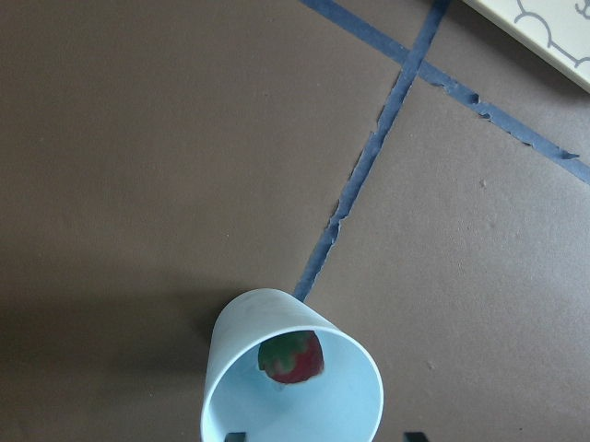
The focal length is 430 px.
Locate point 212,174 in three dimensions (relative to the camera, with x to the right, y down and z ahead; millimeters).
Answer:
(-45, -27, 233)

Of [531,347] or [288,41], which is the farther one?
[531,347]

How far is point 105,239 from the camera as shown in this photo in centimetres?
22.5

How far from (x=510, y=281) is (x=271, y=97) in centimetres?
20.1

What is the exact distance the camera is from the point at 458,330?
0.942 feet

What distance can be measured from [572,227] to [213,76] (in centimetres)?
25.9

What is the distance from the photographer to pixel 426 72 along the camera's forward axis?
25.3cm

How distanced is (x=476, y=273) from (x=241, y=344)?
183 millimetres

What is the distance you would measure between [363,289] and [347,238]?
3.5 cm

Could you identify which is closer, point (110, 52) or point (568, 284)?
point (110, 52)

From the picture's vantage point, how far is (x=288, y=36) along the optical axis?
231mm

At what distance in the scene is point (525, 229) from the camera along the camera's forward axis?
0.287m

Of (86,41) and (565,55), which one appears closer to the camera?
(86,41)

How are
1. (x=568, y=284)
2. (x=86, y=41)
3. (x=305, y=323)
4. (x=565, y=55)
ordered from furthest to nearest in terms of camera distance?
(x=568, y=284)
(x=565, y=55)
(x=86, y=41)
(x=305, y=323)

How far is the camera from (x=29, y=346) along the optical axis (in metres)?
0.224

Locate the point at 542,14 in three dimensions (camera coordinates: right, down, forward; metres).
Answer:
(0.153, -0.130, 0.264)

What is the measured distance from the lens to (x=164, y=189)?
22.8 centimetres

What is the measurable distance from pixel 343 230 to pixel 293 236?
31 millimetres

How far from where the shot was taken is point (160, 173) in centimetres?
22.6

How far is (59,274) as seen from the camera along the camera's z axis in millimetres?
222

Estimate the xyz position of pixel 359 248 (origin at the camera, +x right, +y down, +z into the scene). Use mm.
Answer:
(39, 15, 261)

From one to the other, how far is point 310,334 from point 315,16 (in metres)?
0.172

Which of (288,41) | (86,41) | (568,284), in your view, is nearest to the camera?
(86,41)
